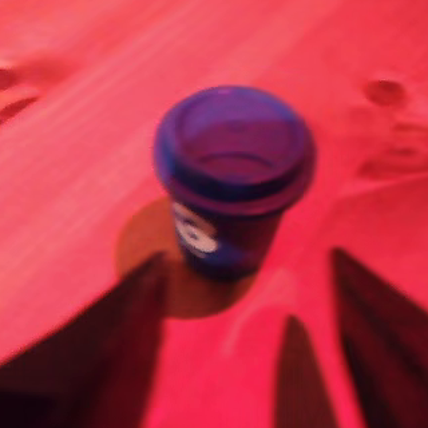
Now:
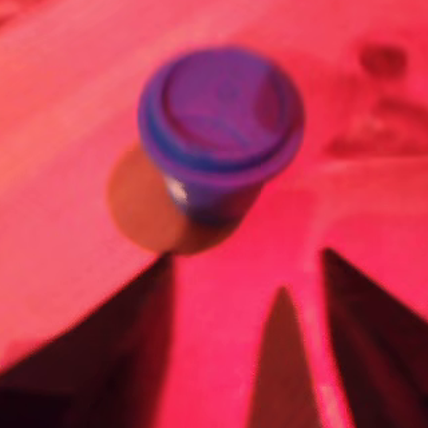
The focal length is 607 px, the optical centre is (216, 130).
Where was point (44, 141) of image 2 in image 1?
[89, 202]
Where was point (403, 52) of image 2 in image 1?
[400, 85]
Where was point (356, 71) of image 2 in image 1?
[363, 104]
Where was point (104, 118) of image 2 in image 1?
[143, 174]
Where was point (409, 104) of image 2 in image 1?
[419, 126]
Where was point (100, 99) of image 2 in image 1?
[135, 158]
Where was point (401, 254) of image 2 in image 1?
out of view
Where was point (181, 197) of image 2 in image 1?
moved
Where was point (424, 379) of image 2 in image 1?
on the gripper
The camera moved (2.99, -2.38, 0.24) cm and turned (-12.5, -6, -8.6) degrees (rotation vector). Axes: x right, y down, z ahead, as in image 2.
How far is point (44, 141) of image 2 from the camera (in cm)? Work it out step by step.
In image 1: (89, 202)
Lens distortion: small
With the camera's turn undone = (89, 202) rotated by (12.5, 6, 8.6) degrees = (155, 55)
Shift in x = 155 - 44 = 111 px
Pixels from centre = 155 - 216 = -61 px
Depth = (focal length * move right - pixels from centre * move ahead) / shift = (607 * 2.99 - (-61) * 0.24) / 111 = (1814.93 - (-14.64)) / 111 = 1829.57 / 111 = 16.5 cm
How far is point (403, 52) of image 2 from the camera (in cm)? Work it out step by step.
In image 1: (400, 85)
Lens distortion: small
With the camera's turn undone = (400, 85) rotated by (12.5, 6, 8.6) degrees = (496, -21)
Shift in x = 496 - 403 = 93 px
Pixels from centre = 496 - 216 = 280 px
Depth = (focal length * move right - pixels from centre * move ahead) / shift = (607 * 2.99 - 280 * 0.24) / 93 = (1814.93 - 67.2) / 93 = 1747.73 / 93 = 18.8 cm
